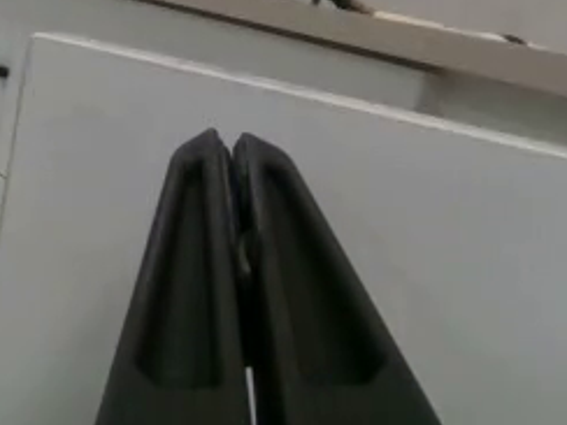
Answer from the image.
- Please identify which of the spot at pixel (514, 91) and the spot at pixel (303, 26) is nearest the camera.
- The spot at pixel (514, 91).
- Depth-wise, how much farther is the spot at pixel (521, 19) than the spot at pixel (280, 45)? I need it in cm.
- About 55.4 cm.
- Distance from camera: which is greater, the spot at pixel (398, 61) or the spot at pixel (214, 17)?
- The spot at pixel (214, 17).
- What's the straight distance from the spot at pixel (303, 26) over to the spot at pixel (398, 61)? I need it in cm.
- About 8.3 cm.
